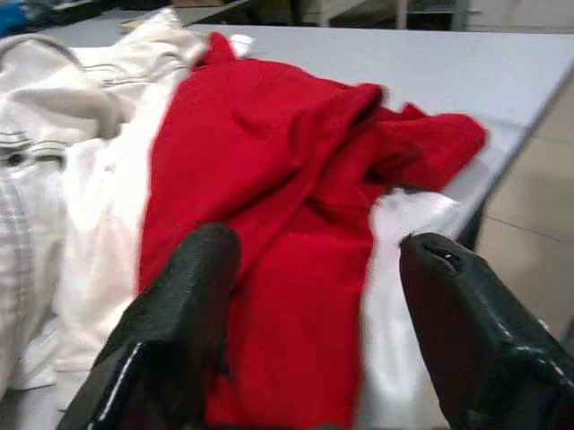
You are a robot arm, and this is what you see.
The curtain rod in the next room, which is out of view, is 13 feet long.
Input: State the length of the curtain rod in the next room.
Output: The curtain rod in the next room is 13 feet long.
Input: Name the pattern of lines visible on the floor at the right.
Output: Tile grid lines
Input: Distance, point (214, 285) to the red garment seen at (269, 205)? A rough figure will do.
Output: It's about 4 in.
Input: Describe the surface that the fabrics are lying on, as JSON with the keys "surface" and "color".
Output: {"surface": "table", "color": "light grey"}
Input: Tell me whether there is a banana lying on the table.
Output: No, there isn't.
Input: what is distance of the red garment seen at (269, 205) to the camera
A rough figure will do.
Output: Looks like 6 in.
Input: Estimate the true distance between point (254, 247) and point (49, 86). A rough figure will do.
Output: My estimate is 7 in.
